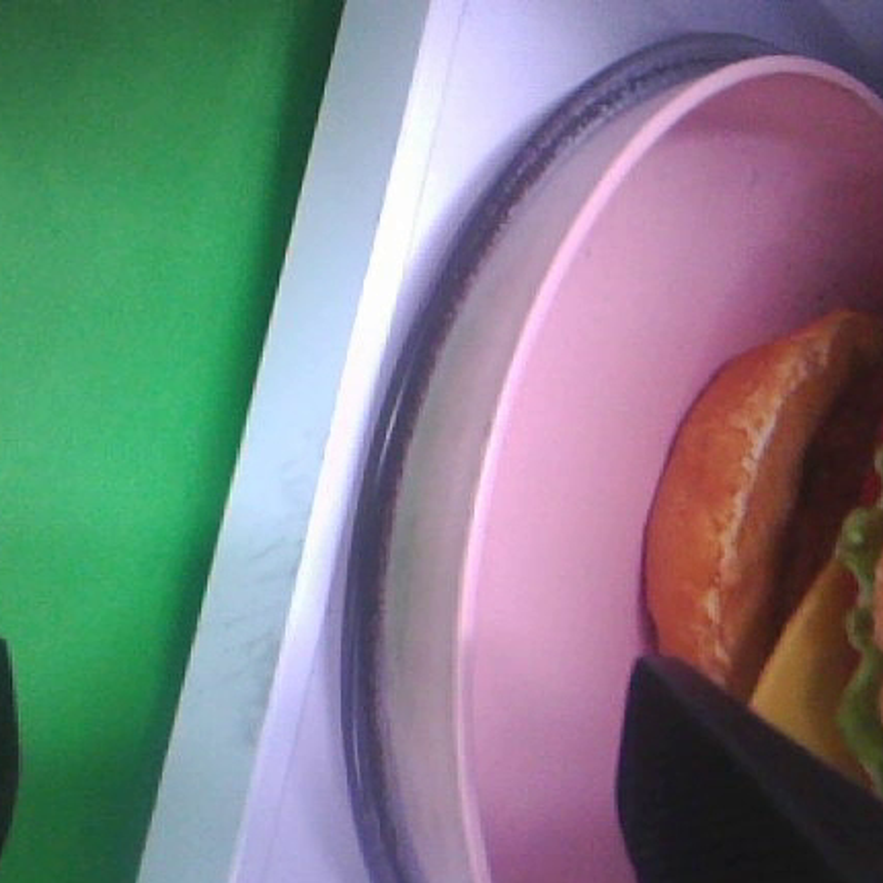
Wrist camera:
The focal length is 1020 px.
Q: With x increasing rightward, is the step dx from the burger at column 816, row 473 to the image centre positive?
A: no
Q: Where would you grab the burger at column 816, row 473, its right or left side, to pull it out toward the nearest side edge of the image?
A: right
